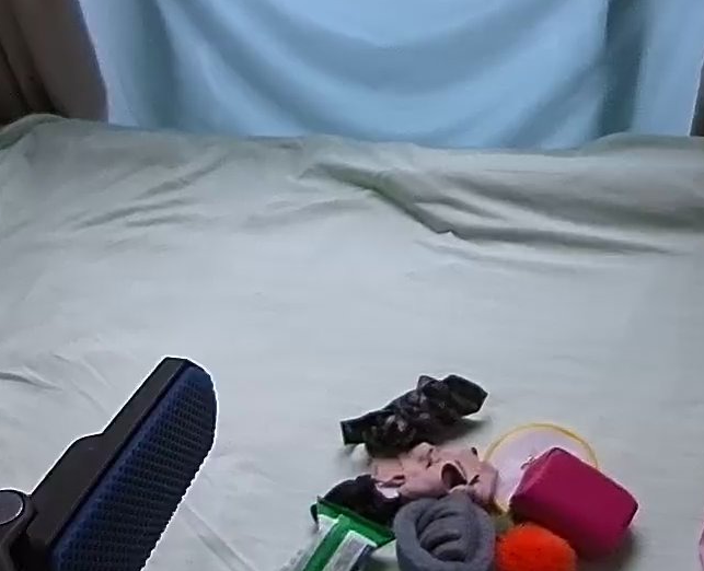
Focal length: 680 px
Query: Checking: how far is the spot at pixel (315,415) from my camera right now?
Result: The spot at pixel (315,415) lies at roughly 69.7 cm from the camera.
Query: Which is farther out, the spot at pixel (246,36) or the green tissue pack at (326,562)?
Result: Of the two, the spot at pixel (246,36) and the green tissue pack at (326,562), the farther is the spot at pixel (246,36).
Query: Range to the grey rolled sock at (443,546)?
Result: The range from the camera to the grey rolled sock at (443,546) is 51.9 cm.
